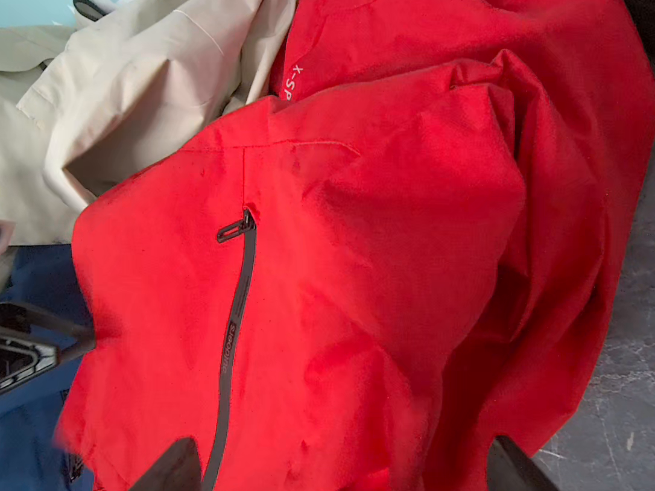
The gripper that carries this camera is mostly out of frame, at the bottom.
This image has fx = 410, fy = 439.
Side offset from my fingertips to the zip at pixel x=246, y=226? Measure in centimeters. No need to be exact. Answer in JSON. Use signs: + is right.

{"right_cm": -6}

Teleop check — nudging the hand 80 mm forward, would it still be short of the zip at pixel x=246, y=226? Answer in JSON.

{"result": true}

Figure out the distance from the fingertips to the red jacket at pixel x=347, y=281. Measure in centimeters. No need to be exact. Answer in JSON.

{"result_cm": 6}

